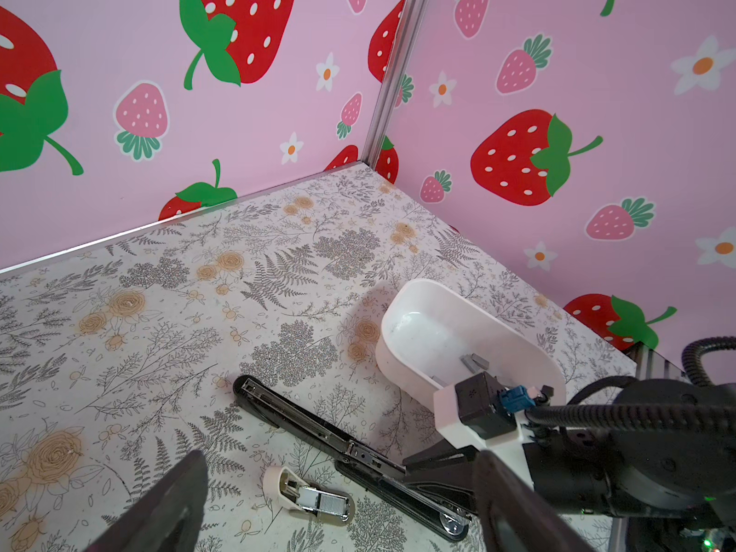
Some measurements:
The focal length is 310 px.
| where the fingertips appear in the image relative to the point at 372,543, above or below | above |
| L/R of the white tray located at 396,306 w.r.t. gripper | right |
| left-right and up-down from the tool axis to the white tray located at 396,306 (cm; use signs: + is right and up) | 7.9, -12.8 |
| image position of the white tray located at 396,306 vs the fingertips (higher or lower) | higher |
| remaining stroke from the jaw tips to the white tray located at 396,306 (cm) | 31.5 |
